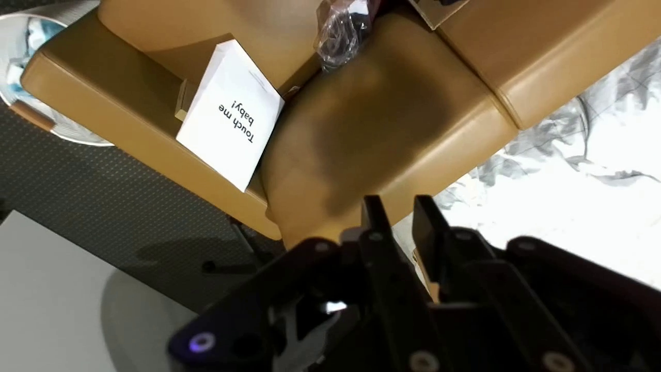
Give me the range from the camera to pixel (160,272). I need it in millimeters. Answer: roughly 1984 mm
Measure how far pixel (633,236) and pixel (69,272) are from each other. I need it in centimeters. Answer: roughly 214.1 cm
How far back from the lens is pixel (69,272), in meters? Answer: roughly 1.694 m
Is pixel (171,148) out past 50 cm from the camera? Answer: yes
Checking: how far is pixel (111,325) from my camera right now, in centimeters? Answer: roughly 174.4 cm
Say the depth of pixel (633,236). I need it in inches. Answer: roughly 43.1 in
